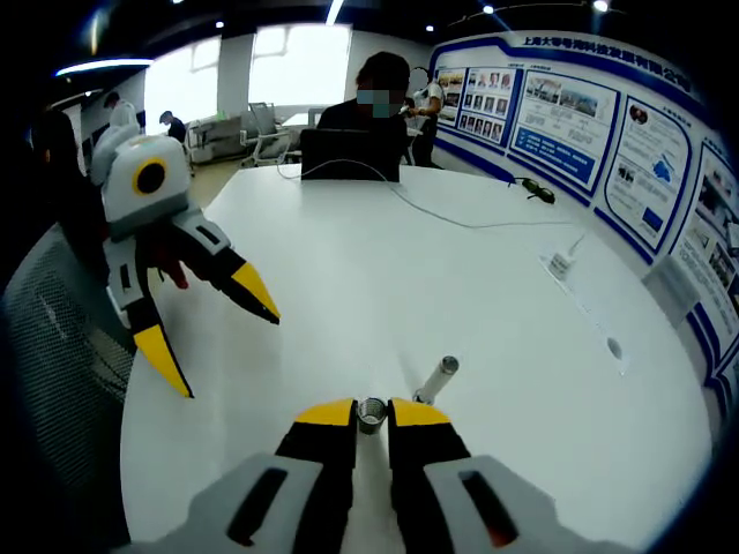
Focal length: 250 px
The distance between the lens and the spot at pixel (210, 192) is 2.254 metres.
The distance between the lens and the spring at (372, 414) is 0.126 metres.
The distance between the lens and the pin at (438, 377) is 0.137 metres.
